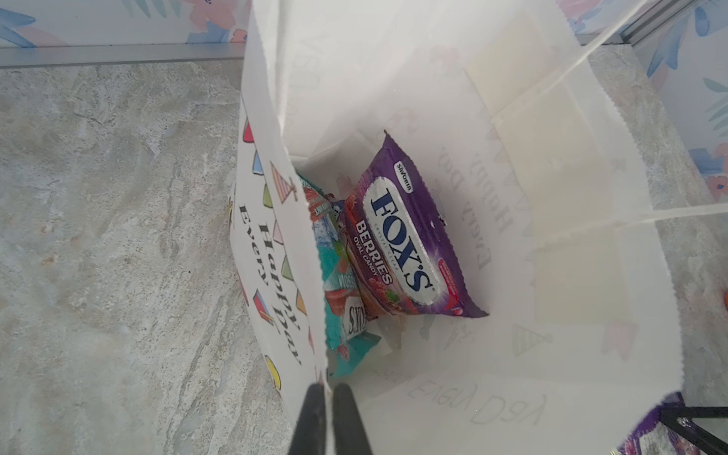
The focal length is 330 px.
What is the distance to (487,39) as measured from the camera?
0.598 feet

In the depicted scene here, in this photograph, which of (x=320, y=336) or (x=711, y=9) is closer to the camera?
(x=320, y=336)

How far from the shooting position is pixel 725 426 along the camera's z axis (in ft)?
1.632

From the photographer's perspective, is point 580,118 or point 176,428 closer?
point 580,118

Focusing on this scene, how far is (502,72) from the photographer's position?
0.189 meters

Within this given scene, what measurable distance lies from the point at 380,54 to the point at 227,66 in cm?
28.7

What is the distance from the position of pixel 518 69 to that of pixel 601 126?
48 mm

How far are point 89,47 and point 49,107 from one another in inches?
3.14

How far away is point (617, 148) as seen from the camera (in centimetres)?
16.6

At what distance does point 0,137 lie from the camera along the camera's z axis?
290 mm

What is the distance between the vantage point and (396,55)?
0.615ft

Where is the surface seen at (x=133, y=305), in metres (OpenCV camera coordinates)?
(-0.215, 0.067, 0.297)

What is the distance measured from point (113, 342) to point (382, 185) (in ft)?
0.886

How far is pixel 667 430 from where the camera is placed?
457 mm

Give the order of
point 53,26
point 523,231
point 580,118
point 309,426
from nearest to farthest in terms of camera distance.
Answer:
point 309,426
point 580,118
point 523,231
point 53,26

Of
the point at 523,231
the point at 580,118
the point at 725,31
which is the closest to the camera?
the point at 580,118

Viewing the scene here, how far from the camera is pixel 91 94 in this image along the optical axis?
0.327 meters

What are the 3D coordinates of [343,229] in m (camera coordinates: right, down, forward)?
(-0.019, 0.002, 0.294)

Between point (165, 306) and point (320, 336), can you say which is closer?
point (320, 336)

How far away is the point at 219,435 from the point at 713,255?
753mm

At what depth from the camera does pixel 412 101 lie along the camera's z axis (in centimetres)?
22.3

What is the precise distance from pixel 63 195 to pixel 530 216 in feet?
1.303

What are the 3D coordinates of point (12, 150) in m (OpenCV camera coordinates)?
(-0.341, -0.070, 0.291)
